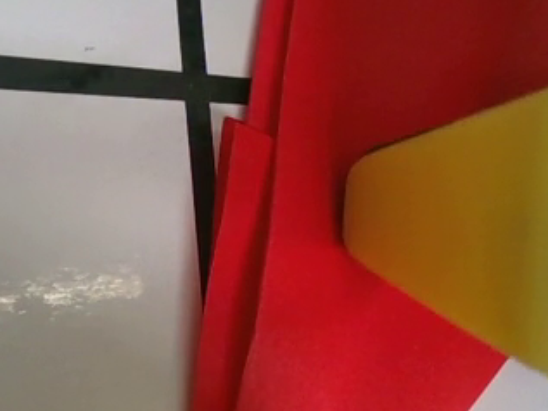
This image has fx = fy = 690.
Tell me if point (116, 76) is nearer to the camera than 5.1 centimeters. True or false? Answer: false
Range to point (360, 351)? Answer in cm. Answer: 10.8 centimeters.
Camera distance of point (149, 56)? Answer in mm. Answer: Maybe 92 millimeters.
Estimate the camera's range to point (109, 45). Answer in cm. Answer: Approximately 8.8 centimeters.
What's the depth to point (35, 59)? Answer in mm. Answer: Its depth is about 82 millimeters.
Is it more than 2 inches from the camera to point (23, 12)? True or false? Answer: true
